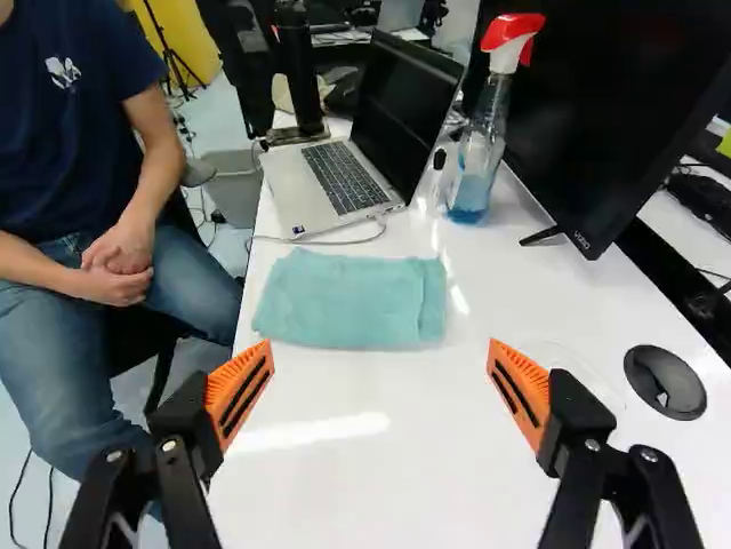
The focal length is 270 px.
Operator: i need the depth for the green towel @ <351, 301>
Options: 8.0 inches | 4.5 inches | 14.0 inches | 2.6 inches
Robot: 14.0 inches
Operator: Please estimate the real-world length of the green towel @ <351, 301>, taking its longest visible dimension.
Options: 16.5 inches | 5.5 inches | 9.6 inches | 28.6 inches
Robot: 9.6 inches
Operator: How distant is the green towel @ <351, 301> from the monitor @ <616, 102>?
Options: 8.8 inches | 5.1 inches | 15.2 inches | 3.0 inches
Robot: 15.2 inches
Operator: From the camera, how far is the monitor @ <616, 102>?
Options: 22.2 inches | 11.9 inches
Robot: 11.9 inches
